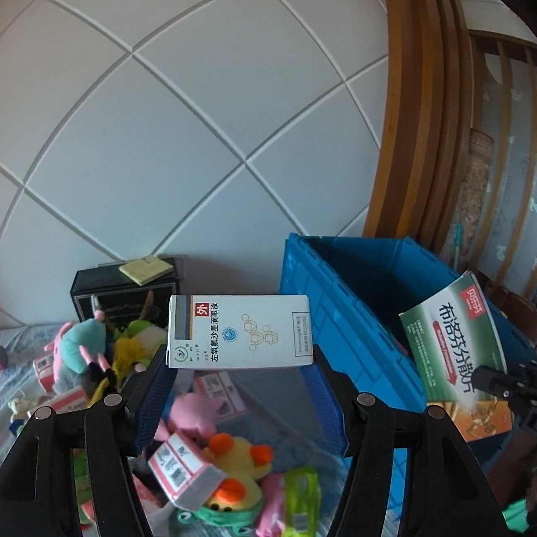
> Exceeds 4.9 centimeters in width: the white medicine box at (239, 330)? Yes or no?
no
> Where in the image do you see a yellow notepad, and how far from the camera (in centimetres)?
(146, 269), 60.4 centimeters
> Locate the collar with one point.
I can't find the collar in this picture.
